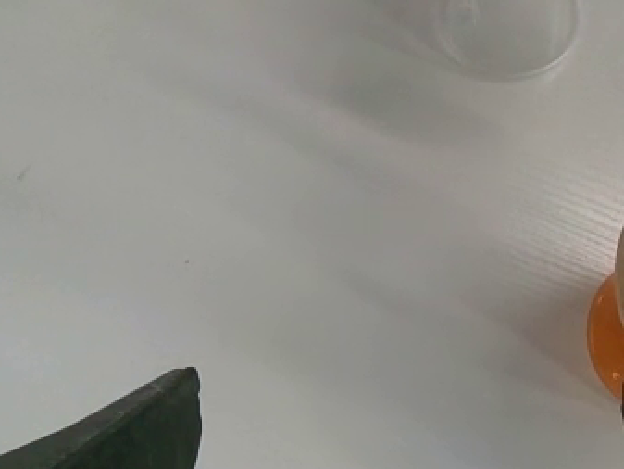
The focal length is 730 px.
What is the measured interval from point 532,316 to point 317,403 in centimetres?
12.7

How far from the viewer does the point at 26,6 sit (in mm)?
485

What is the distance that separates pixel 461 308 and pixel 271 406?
0.384ft

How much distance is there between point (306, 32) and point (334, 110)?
54mm

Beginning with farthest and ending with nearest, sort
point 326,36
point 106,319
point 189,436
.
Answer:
1. point 326,36
2. point 106,319
3. point 189,436

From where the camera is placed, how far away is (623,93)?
0.41m

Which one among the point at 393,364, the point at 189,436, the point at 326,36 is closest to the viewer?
the point at 189,436

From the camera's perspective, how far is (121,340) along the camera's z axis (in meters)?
0.42

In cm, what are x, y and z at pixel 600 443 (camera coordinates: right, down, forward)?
(15.3, 11.1, 35.9)

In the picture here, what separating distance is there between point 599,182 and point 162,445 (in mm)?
335

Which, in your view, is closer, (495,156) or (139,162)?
(495,156)

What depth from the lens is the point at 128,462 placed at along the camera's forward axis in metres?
0.12

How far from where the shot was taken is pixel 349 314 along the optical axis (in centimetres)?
40.0

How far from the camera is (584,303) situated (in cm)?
38.1

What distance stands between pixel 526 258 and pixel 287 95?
17.0 cm

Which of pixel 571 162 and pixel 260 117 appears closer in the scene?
pixel 571 162

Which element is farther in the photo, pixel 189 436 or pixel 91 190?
pixel 91 190

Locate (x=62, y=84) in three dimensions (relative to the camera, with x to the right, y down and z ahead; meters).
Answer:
(-0.147, -0.088, 0.467)

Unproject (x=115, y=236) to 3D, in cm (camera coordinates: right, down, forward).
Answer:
(-11.0, 0.2, 43.4)

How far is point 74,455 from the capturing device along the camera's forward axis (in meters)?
0.10

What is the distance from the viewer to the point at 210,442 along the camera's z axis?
39.3cm

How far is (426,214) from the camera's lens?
40.9 centimetres

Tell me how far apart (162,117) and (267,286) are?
0.12 metres
